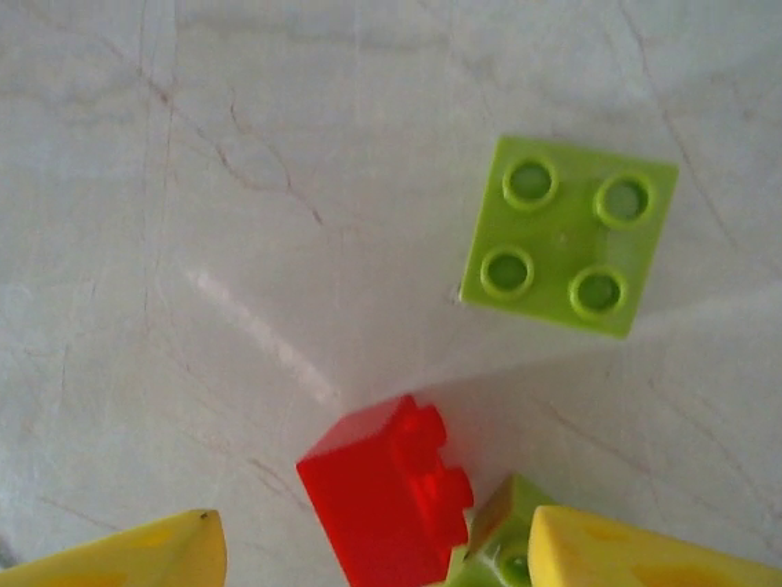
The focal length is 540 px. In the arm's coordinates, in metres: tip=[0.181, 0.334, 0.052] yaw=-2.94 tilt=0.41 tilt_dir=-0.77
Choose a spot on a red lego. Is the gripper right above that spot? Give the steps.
Red lego: pixel (390, 503)
Where the gripper would land: (388, 509)
Error right in the picture ~ 0.001 m
Error up in the picture ~ 0.002 m
Picture right, in the arm's axes = (cos(yaw), sin(yaw)) = (cos(-2.94), sin(-2.94)) = (-0.980, -0.200)
Picture up, in the arm's axes = (-sin(yaw), cos(yaw)) = (0.200, -0.980)
Move = error right * picture right + error up * picture up = 0.001 * (-0.980, -0.200) + 0.002 * (0.200, -0.980) = (-0.001, -0.002) m
Goal = tip + move = (0.181, 0.334) + (-0.001, -0.002) = (0.180, 0.332) m
Length of the move = sqrt((-0.001)**2 + (-0.002)**2) = 0.002 m
Lined up (within 0.02 m)? 0.002 < 0.02, so yes
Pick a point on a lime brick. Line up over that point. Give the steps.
Lime brick: pixel (570, 221)
Where the gripper would land: (388, 509)
Error right in the picture ~ 0.032 m
Error up in the picture ~ 0.054 m
Picture right, in the arm's axes = (cos(yaw), sin(yaw)) = (cos(-2.94), sin(-2.94)) = (-0.980, -0.200)
Picture up, in the arm's axes = (-sin(yaw), cos(yaw)) = (0.200, -0.980)
Move = error right * picture right + error up * picture up = 0.032 * (-0.980, -0.200) + 0.054 * (0.200, -0.980) = (-0.021, -0.059) m
Goal = tip + move = (0.181, 0.334) + (-0.021, -0.059) = (0.160, 0.275) m
Length of the move = sqrt((-0.021)**2 + (-0.059)**2) = 0.063 m
Lined up before the move (within 0.02 m)? 0.063 >= 0.02, so no
